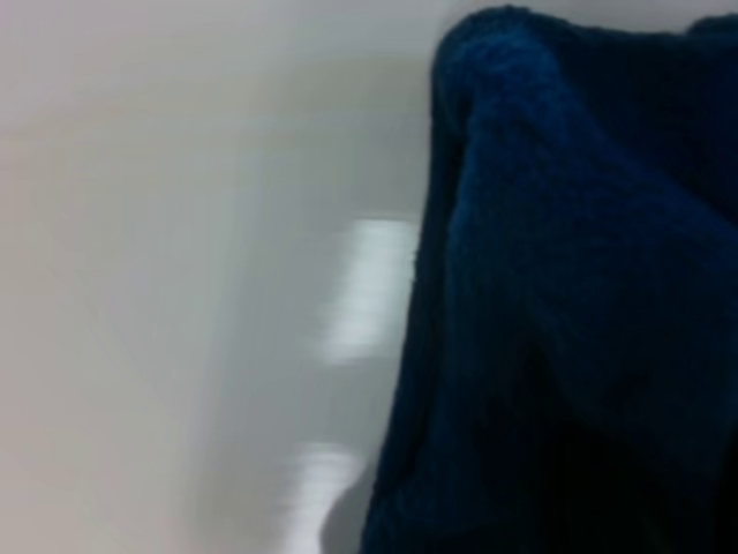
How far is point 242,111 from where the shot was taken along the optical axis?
0.117 m

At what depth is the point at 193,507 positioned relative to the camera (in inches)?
4.93

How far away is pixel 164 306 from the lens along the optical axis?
4.74 inches

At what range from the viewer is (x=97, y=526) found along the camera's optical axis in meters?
0.125

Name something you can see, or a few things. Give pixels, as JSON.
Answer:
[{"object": "blue rag", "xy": [577, 290]}]

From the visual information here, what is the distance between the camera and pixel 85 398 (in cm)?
12.4

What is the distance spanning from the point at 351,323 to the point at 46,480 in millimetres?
60

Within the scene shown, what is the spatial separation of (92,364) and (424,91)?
2.92 inches

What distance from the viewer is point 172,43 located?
0.380ft

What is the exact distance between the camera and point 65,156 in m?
0.118

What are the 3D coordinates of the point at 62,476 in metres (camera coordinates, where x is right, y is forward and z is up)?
(-0.053, 0.124, -0.034)

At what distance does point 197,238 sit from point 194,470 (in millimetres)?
42

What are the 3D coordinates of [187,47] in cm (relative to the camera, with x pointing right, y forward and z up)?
(-2.9, 11.6, 3.9)

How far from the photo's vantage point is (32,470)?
124 mm
